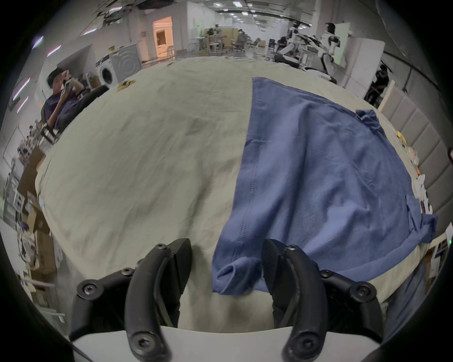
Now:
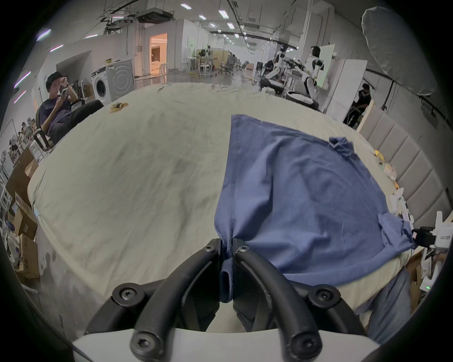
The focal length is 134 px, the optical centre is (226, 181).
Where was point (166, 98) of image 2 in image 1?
[177, 70]
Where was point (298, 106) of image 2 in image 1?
[319, 78]
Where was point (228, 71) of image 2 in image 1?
[239, 48]
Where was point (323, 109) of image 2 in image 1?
[342, 86]
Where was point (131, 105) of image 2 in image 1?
[139, 81]
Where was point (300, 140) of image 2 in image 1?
[328, 107]
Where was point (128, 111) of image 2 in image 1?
[135, 86]
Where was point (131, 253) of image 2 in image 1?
[132, 235]
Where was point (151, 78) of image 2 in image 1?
[158, 61]
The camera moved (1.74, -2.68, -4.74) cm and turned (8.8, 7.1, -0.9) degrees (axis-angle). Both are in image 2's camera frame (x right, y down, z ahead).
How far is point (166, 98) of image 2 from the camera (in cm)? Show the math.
Same point in image 1: (177, 70)
Lens distortion: too large to triangulate
Estimated depth ≈ 51.4 cm
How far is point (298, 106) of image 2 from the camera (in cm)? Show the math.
Same point in image 1: (319, 78)
Lens distortion: too large to triangulate
Estimated depth ≈ 74.1 cm
